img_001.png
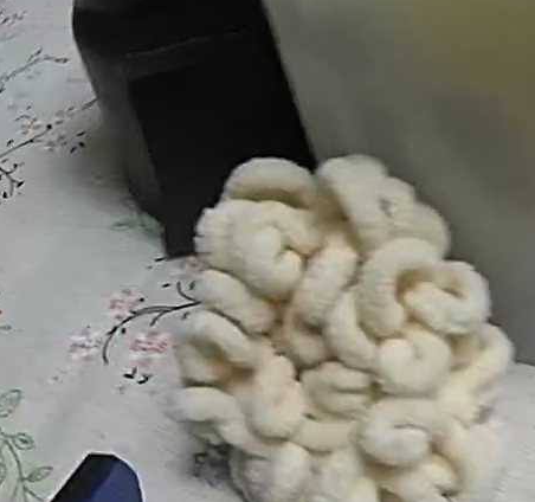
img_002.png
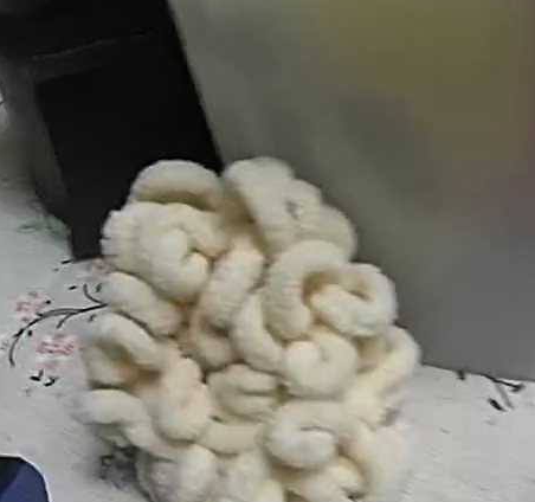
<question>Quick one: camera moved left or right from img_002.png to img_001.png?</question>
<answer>left</answer>
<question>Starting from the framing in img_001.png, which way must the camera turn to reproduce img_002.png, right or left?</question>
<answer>right</answer>
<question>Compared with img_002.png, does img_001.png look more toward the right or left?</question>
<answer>left</answer>
